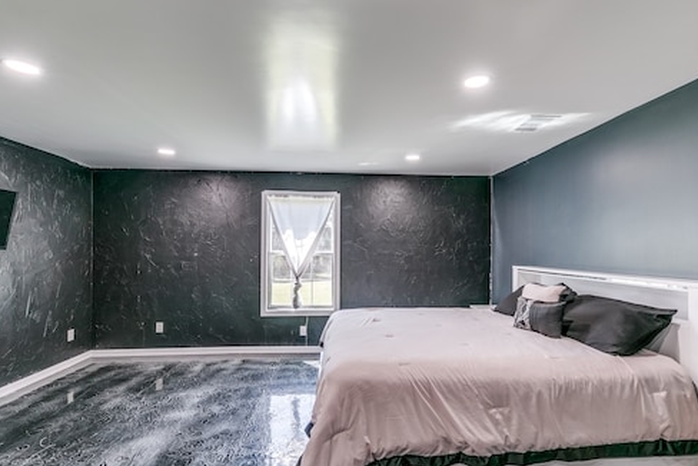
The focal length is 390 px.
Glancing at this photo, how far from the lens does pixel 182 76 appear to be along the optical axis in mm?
2343

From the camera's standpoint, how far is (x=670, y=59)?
2055 millimetres

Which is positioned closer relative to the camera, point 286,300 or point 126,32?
point 126,32

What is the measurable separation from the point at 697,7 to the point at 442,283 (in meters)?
3.92

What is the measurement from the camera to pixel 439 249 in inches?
205

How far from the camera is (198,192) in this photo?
508cm

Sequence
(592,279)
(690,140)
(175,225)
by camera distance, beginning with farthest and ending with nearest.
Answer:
(175,225) → (592,279) → (690,140)

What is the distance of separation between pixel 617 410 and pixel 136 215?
5.20 m

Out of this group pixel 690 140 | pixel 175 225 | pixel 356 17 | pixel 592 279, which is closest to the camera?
pixel 356 17

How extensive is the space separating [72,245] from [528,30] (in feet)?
16.4

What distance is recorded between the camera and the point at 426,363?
2047mm

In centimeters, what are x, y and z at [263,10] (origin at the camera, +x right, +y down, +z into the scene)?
(-36, -93, 170)

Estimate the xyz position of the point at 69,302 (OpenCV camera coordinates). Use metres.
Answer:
(-3.17, 0.80, 4.54)

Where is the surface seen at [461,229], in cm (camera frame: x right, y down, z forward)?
(152, -4, 524)

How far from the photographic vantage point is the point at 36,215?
406cm

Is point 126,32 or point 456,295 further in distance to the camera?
point 456,295

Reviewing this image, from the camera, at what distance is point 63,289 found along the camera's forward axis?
14.6 feet

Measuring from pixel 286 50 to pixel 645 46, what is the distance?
179 cm

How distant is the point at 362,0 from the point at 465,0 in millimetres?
417

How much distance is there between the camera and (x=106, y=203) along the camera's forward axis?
16.5ft

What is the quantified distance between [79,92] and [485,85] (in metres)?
2.57

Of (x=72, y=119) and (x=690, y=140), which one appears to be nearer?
(x=690, y=140)

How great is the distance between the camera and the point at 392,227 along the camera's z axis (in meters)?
5.20
